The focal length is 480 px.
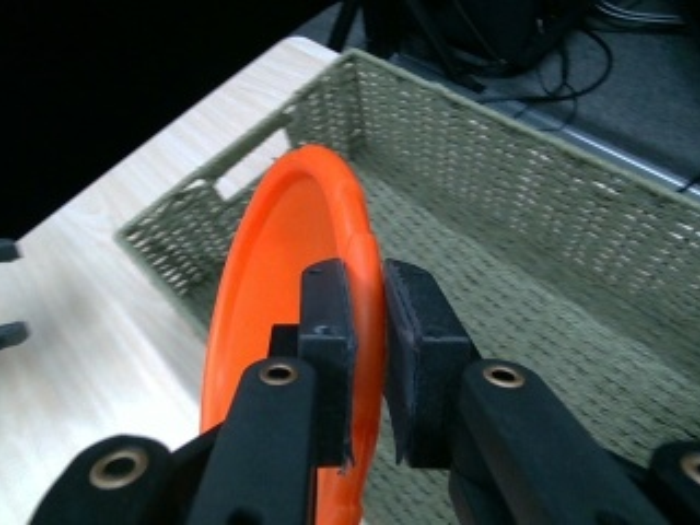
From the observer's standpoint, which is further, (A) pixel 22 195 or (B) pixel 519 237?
(A) pixel 22 195

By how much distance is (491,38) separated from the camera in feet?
4.671

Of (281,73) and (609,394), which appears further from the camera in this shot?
(281,73)

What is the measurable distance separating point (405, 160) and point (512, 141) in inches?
5.38

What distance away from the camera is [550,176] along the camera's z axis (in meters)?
0.357

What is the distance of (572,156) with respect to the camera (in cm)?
33.3

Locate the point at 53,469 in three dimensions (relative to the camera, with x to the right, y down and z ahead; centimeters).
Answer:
(-25.4, 17.7, 38.6)

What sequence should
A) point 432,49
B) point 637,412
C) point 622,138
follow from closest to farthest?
point 637,412
point 622,138
point 432,49

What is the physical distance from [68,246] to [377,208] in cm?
35.0

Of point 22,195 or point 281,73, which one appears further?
point 22,195

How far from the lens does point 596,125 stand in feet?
4.583

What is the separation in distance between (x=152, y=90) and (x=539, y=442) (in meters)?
1.077

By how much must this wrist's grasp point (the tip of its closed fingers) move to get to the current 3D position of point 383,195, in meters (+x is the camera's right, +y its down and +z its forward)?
(0.032, -0.073, 0.363)

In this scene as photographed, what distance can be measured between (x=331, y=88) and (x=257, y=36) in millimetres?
867

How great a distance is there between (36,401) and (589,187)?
50.0 cm

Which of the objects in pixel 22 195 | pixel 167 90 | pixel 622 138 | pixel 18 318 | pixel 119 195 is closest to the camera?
pixel 18 318

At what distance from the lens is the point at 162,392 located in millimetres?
408

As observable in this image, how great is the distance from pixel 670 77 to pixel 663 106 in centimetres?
11.7

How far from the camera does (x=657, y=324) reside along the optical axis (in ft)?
1.234

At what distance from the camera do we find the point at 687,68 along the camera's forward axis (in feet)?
4.757

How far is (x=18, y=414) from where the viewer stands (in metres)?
0.417

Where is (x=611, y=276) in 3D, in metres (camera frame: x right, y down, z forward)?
(0.202, 0.011, 0.383)

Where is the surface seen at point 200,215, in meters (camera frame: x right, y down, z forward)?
(-0.129, -0.040, 0.400)

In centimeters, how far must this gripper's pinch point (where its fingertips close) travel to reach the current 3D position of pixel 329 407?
4.1

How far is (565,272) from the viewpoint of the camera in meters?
0.407

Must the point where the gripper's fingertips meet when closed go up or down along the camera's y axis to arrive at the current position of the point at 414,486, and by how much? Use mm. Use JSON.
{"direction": "down", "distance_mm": 151}

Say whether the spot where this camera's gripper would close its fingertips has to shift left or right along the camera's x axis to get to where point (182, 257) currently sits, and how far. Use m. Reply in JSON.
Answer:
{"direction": "left", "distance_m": 0.149}
